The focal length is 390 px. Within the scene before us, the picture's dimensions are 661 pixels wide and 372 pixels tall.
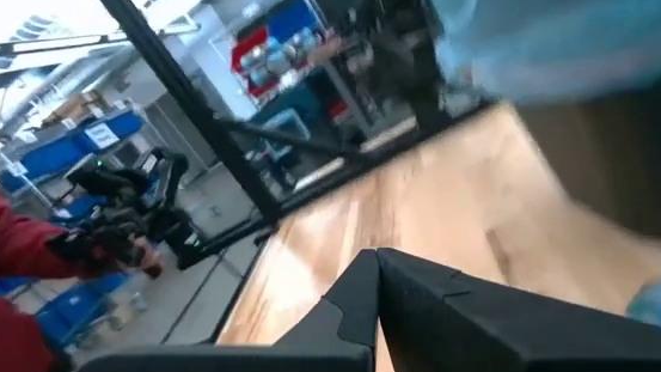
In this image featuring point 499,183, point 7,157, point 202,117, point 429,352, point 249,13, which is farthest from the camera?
point 249,13

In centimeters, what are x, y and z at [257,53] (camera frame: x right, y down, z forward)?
(-48.4, -88.3, 261.1)

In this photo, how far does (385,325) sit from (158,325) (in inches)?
129.63

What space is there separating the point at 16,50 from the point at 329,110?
10.360 ft

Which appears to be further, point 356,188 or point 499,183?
point 356,188

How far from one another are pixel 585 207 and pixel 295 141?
494 mm

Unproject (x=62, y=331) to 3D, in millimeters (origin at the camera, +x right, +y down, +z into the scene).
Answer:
(-2179, 1187, 3133)

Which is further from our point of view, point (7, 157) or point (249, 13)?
point (249, 13)

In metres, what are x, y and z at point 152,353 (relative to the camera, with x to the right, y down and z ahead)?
(-0.016, 0.015, 0.035)

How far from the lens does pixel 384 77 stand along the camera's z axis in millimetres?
492

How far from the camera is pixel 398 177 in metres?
0.621

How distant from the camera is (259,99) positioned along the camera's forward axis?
2.834 m

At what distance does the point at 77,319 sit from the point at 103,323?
203 millimetres

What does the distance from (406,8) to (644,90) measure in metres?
0.333

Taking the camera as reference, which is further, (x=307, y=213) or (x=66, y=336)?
(x=66, y=336)

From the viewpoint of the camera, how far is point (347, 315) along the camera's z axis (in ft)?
0.214

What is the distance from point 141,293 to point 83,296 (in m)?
0.488

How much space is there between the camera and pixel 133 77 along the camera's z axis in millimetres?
4561

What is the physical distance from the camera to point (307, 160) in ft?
9.507

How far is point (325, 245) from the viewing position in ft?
1.849

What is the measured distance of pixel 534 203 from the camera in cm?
36.8

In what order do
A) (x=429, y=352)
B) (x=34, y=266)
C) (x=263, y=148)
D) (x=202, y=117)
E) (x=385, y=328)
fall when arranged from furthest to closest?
(x=263, y=148), (x=202, y=117), (x=34, y=266), (x=385, y=328), (x=429, y=352)

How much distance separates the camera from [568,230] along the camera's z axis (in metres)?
0.316
